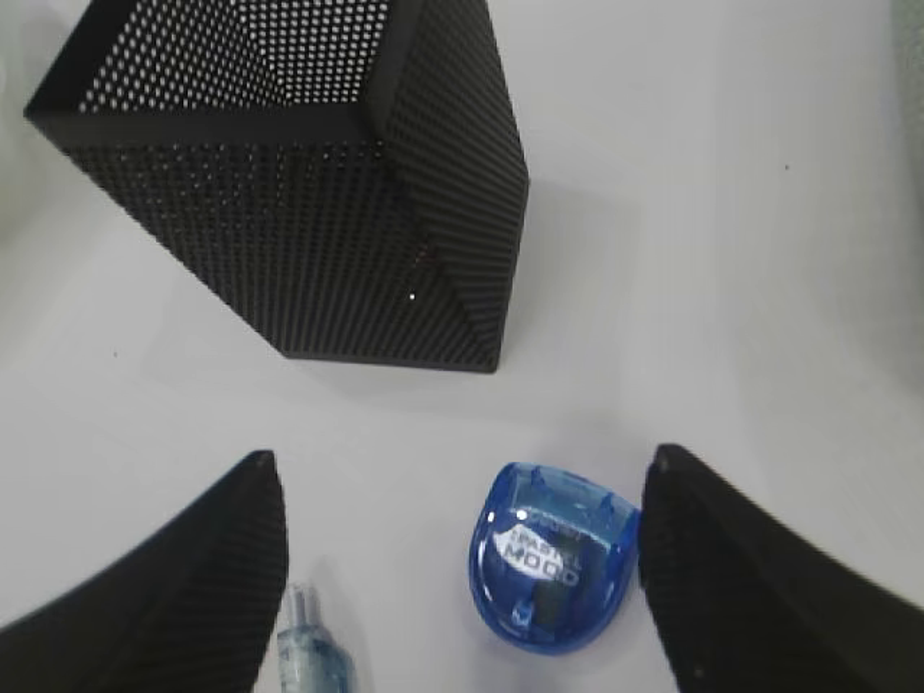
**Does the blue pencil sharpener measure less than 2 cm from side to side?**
No.

